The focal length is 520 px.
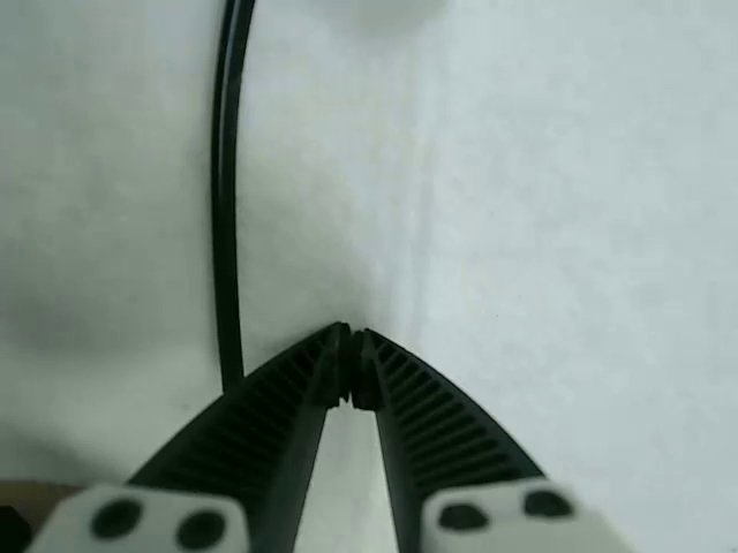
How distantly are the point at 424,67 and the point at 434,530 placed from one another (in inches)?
3.25

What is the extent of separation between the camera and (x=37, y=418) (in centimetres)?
12.3

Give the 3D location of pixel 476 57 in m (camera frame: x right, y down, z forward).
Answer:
(0.019, -0.044, 0.103)

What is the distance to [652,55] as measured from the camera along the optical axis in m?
0.107

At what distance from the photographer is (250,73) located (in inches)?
3.95

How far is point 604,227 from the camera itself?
119mm

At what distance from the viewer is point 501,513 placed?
2.81 inches

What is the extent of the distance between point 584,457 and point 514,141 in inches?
3.49

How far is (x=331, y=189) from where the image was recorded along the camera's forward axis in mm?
110

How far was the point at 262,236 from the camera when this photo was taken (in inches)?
4.42

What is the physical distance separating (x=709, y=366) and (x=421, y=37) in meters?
0.110

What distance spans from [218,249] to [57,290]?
0.119 ft

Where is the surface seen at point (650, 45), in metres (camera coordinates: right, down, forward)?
(0.055, -0.047, 0.106)

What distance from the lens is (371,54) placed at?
0.101 metres

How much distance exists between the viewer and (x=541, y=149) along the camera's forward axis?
0.111 metres

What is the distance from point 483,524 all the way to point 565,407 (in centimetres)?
7.3

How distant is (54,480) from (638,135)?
0.525ft

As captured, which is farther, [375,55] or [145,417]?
[145,417]

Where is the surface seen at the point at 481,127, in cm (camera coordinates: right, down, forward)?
(2.1, -3.1, 10.8)

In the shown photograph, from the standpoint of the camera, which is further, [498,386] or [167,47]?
[498,386]

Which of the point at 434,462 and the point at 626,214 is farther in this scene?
the point at 626,214
